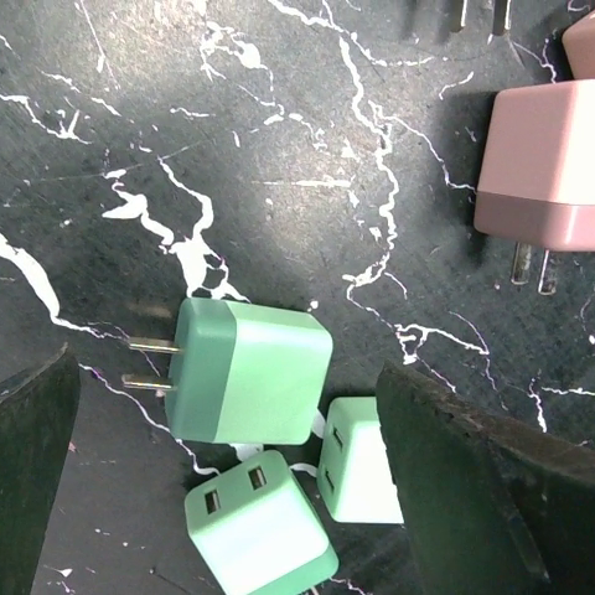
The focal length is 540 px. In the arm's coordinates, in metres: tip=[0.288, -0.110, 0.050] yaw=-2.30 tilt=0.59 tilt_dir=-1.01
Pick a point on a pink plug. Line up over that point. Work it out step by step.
Pink plug: at (560, 176)
Going straight down, the gripper lands at: (219, 355)
Offset right in the picture ≈ 0.092 m
Offset up in the picture ≈ 0.051 m
Picture right, in the arm's axes = (cos(yaw), sin(yaw)) = (cos(-2.30), sin(-2.30)) = (-0.666, -0.746)
Picture up, in the arm's axes = (-sin(yaw), cos(yaw)) = (0.746, -0.666)
Move = offset right * picture right + offset up * picture up = 0.092 * (-0.666, -0.746) + 0.051 * (0.746, -0.666) = (-0.023, -0.103) m
Goal = tip + move = (0.288, -0.110) + (-0.023, -0.103) = (0.265, -0.213) m
Distance to move = sqrt((-0.023)^2 + (-0.103)^2) = 0.106 m
Already lined up (within 0.02 m)? 0.106 >= 0.02, so no
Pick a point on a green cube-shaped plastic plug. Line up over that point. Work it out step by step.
Green cube-shaped plastic plug: at (254, 527)
Going straight down, the gripper lands at: (219, 355)
Offset right in the picture ≈ 0.013 m
Offset up in the picture ≈ -0.065 m
Picture right, in the arm's axes = (cos(yaw), sin(yaw)) = (cos(-2.30), sin(-2.30)) = (-0.666, -0.746)
Picture up, in the arm's axes = (-sin(yaw), cos(yaw)) = (0.746, -0.666)
Move = offset right * picture right + offset up * picture up = 0.013 * (-0.666, -0.746) + (-0.065) * (0.746, -0.666) = (-0.057, 0.034) m
Goal = tip + move = (0.288, -0.110) + (-0.057, 0.034) = (0.231, -0.076) m
Distance to move = sqrt((-0.057)^2 + 0.034^2) = 0.066 m
Already lined up (within 0.02 m)? 0.066 >= 0.02, so no
